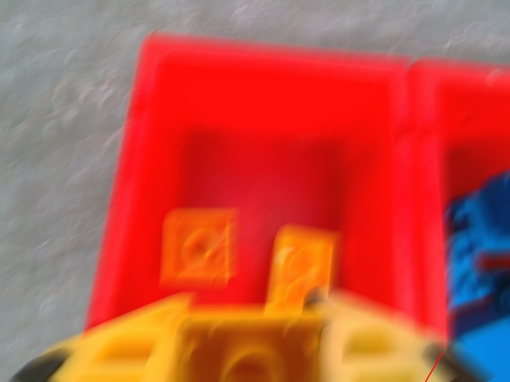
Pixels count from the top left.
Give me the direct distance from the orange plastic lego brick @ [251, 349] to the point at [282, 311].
1.1 centimetres
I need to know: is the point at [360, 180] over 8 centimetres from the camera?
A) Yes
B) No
A
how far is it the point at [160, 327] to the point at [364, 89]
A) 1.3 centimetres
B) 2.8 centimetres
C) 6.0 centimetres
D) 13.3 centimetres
D
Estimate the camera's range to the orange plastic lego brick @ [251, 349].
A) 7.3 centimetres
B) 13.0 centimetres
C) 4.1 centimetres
A
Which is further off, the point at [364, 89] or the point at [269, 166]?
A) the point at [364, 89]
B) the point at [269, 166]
B
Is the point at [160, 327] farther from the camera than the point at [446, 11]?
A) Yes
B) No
B
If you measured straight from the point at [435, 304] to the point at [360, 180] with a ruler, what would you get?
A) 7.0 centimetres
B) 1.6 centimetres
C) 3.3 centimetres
A
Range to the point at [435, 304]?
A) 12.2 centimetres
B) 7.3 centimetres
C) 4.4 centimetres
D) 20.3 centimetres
A
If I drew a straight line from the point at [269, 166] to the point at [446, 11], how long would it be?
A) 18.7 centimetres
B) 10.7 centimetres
A
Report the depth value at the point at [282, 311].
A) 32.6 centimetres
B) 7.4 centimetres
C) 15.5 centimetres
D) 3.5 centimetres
B
